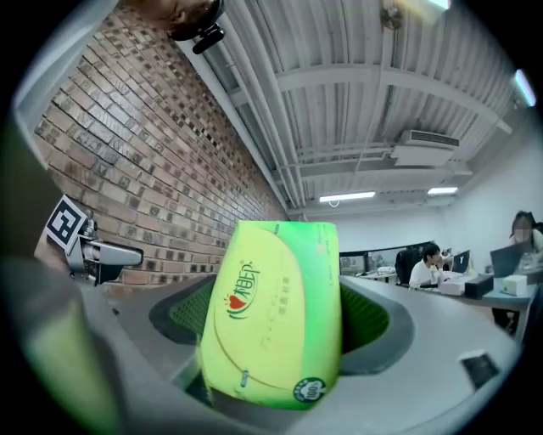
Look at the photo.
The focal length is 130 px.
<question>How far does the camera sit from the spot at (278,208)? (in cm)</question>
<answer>roughly 264.7 cm</answer>
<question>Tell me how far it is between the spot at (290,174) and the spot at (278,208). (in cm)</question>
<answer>roughly 80.7 cm</answer>
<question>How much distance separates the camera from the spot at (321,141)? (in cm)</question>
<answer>roughly 185.8 cm</answer>
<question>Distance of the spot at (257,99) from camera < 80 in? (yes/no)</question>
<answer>yes</answer>
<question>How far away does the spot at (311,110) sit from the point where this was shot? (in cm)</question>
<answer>roughly 138.5 cm</answer>
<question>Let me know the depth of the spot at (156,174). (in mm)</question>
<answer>roughly 469 mm</answer>
